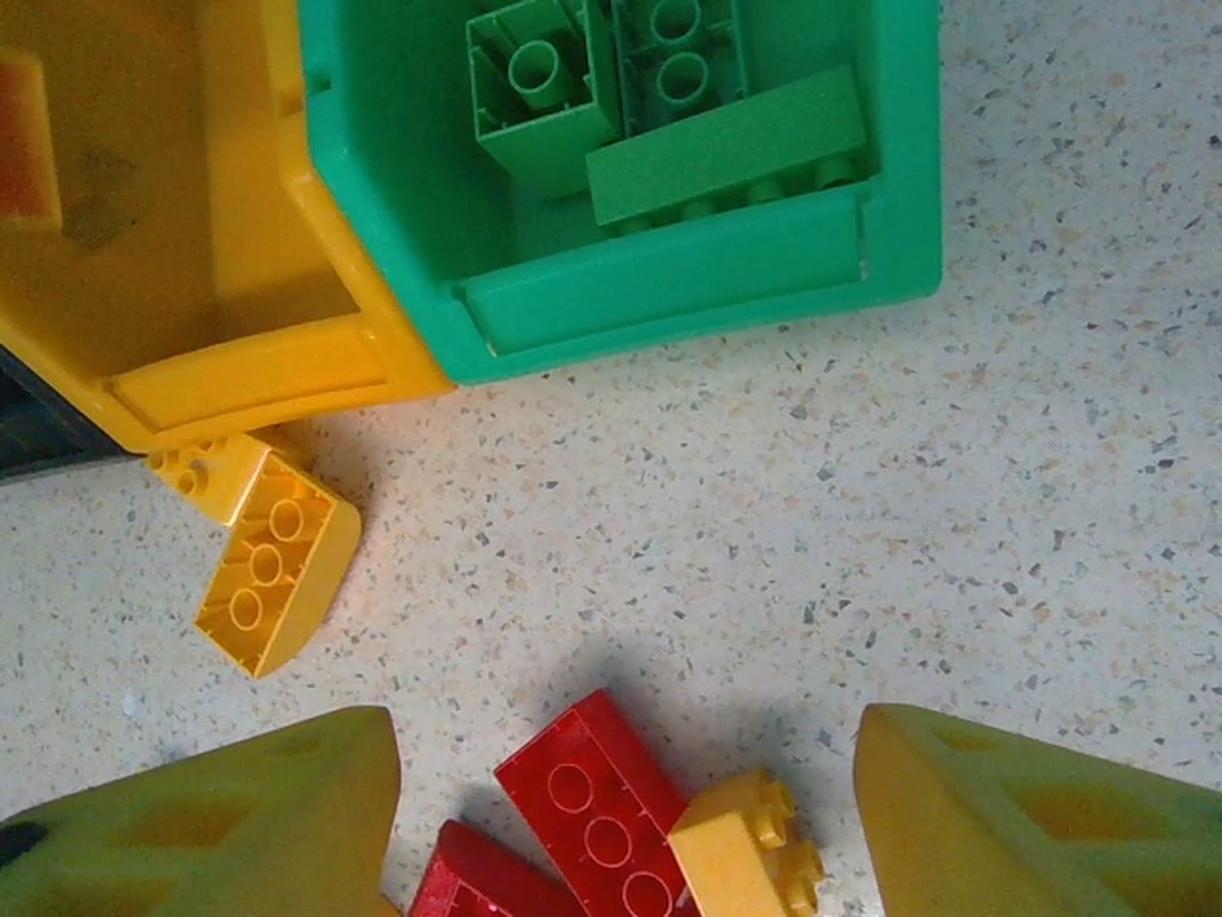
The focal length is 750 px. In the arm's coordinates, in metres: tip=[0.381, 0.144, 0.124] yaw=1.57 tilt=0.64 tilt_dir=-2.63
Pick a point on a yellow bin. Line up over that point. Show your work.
Yellow bin: pixel (193, 291)
Where the gripper would land: (769, 630)
Offset right in the picture ≈ -0.191 m
Offset up in the picture ≈ 0.110 m
Picture right, in the arm's axes = (cos(yaw), sin(yaw)) = (cos(1.57), sin(1.57)) = (0.001, 1.000)
Picture up, in the arm's axes = (-sin(yaw), cos(yaw)) = (-1.000, 0.001)
Move = offset right × picture right + offset up × picture up = -0.191 × (0.001, 1.000) + 0.110 × (-1.000, 0.001) = (-0.110, -0.191) m
Target = tip + move = (0.381, 0.144) + (-0.110, -0.191) = (0.271, -0.047) m
Distance to move = √((-0.110)² + (-0.191)²) = 0.220 m
Lined up before the move (within 0.02 m)? 0.220 ≥ 0.02, so no
